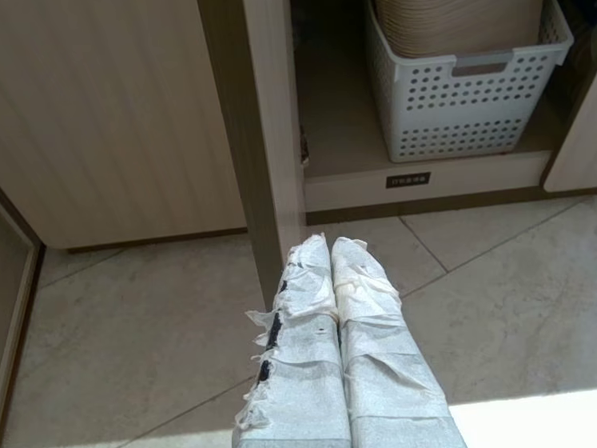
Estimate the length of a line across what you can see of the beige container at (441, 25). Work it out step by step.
True size ≈ 23.0 cm
Edge pixels: (381, 25), (538, 25)
Apparent size = 538 - 381 = 157 px
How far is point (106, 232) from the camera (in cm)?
86.1
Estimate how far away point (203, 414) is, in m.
0.75
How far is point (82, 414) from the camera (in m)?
0.76
